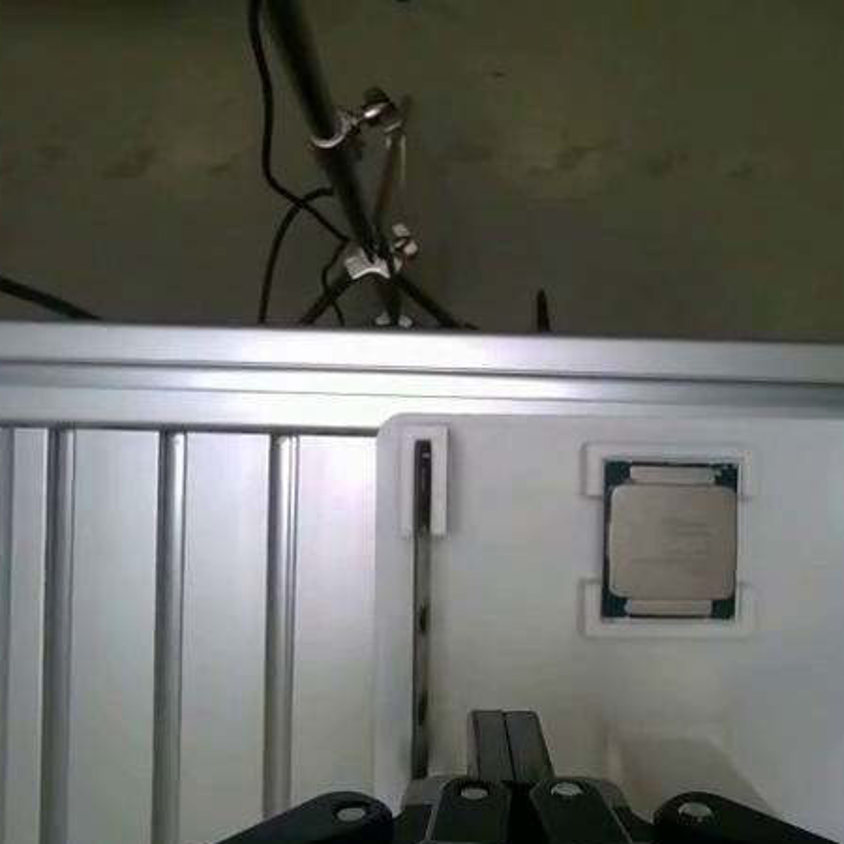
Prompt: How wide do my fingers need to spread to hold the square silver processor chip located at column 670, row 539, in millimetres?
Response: approx. 41 millimetres

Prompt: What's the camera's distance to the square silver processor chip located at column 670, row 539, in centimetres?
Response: approx. 24.2 centimetres

